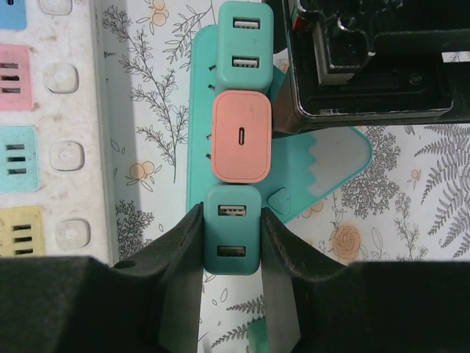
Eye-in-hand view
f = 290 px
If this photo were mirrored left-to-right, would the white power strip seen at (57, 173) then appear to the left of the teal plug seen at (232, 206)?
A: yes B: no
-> B
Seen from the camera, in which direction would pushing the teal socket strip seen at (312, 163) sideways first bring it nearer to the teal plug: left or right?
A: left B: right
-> A
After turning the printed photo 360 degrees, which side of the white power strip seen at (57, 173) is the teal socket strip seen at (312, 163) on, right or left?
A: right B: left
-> A
